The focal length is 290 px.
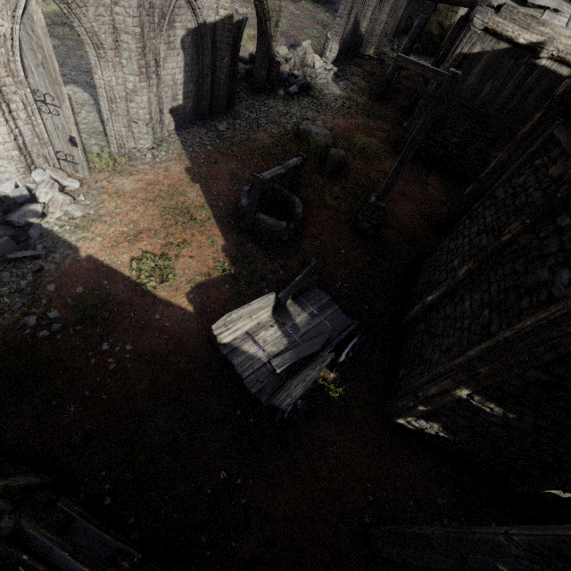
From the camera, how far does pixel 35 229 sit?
7105mm

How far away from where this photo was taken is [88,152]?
9297mm

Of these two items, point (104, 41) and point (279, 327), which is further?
point (104, 41)

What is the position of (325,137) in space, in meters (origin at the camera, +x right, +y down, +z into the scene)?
(1.76, -6.54, 12.65)

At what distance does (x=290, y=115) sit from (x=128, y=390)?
43.6 feet

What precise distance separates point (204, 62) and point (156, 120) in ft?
9.28

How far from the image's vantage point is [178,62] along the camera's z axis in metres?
9.77

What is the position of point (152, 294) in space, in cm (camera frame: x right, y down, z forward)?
(-324, 23, 693)

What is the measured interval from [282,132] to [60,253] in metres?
9.81

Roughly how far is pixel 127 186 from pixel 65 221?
2088mm

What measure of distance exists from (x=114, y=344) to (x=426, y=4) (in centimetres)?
1998

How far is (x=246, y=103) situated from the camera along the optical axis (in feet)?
43.7

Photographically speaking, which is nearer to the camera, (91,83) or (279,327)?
(279,327)

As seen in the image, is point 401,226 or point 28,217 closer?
point 28,217

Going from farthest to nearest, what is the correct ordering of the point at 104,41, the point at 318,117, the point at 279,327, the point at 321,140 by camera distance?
the point at 318,117 > the point at 321,140 > the point at 104,41 > the point at 279,327

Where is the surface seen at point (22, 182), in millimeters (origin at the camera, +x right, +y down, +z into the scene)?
(-6852, -2687, 7445)

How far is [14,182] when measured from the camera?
7301 millimetres

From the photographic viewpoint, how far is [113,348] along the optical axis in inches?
238

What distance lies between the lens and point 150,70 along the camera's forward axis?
896 centimetres

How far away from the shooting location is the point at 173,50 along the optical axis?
9359mm

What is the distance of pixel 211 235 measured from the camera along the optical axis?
845 centimetres

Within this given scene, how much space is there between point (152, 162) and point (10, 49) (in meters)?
3.96

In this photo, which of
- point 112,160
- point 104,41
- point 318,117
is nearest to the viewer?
point 104,41
